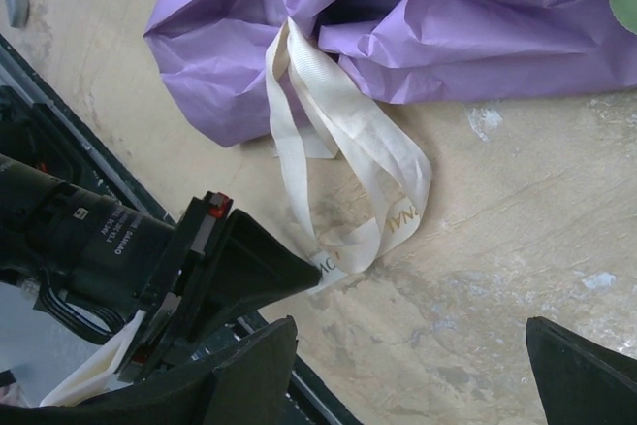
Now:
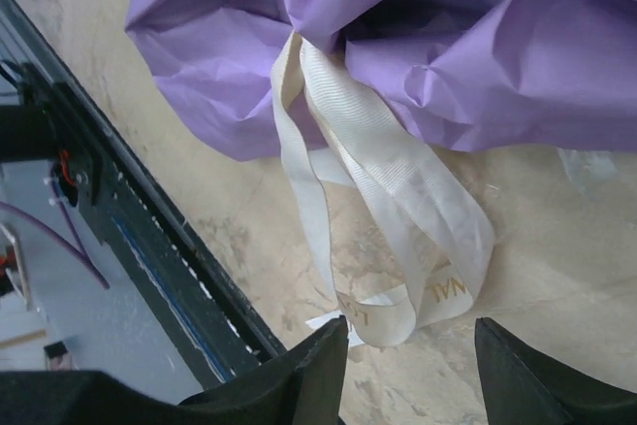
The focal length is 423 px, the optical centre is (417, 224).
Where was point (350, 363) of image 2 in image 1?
[318, 312]
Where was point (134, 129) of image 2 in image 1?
[118, 137]
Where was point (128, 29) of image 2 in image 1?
[146, 35]
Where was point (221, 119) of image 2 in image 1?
[220, 98]
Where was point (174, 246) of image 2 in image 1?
hidden
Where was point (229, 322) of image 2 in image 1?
hidden
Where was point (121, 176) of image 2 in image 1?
[101, 182]
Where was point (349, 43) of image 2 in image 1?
[322, 26]
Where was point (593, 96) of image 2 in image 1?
[461, 44]
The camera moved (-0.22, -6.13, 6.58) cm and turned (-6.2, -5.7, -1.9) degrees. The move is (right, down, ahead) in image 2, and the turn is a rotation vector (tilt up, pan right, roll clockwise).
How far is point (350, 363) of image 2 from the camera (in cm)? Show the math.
Same point in image 1: (318, 312)
Lens distortion: small
With the camera's turn undone = (318, 312) rotated by (6.2, 5.7, 1.9) degrees = (361, 261)
Shift in y = 261 - 363 = -102 px
Pixels from centre = 261 - 224 = 37 px
Depth = (focal length * move down - pixels from centre * move ahead) / shift = (423 * (-6.13) - 37 * 6.58) / (-102) = (-2592.99 - 243.46) / (-102) = -2836.45 / (-102) = 27.8 cm
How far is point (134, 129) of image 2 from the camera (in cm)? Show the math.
Same point in image 1: (118, 137)
Lens distortion: small
With the camera's turn undone = (118, 137) rotated by (6.2, 5.7, 1.9) degrees = (173, 86)
Shift in y = 86 - 129 = -43 px
Pixels from centre = 86 - 224 = -138 px
Depth = (focal length * move down - pixels from centre * move ahead) / shift = (423 * (-6.13) - (-138) * 6.58) / (-43) = (-2592.99 - (-908.04)) / (-43) = -1684.95 / (-43) = 39.2 cm
